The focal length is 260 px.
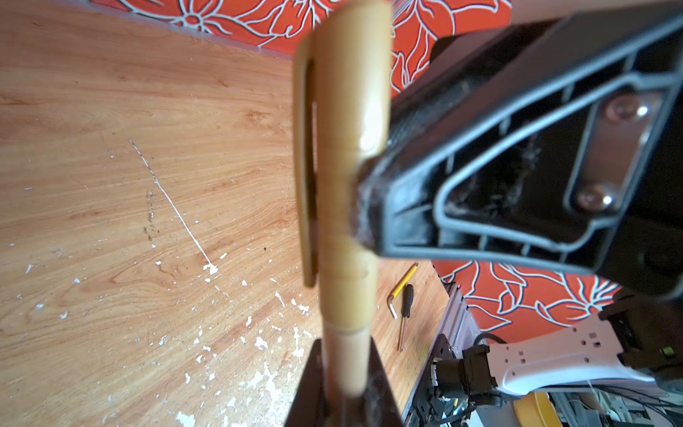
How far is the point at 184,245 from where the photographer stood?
0.31 meters

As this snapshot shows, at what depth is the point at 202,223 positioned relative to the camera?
338mm

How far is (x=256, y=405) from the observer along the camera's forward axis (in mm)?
309

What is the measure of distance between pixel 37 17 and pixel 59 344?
34.0 cm

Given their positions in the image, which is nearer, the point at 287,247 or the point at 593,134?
the point at 593,134

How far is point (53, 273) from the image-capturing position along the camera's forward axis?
0.23 meters

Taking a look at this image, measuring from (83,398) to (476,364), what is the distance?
519mm

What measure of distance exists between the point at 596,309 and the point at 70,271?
96.5 cm

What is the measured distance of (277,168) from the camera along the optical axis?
46.7 centimetres

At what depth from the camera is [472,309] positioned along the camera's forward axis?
815mm

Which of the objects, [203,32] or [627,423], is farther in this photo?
[627,423]

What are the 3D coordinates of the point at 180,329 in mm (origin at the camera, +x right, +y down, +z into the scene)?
(-172, 115, 282)

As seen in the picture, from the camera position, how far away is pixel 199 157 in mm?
367

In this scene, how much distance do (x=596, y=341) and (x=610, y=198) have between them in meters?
0.38

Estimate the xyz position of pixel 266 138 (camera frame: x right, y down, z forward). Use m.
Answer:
(-0.139, -0.131, 0.475)

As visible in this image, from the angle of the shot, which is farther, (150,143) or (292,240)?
(292,240)

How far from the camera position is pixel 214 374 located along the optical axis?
0.950ft

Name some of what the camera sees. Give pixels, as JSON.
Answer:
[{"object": "tan cap", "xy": [342, 139]}]
